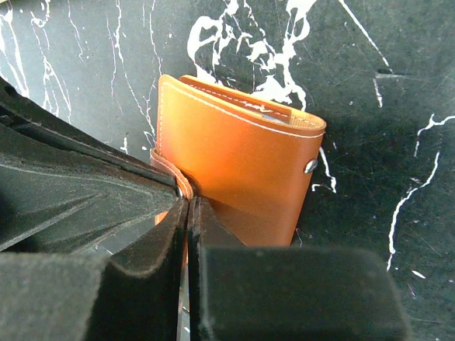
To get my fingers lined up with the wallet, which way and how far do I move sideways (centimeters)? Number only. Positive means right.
2.0

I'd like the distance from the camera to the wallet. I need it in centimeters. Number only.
12.1

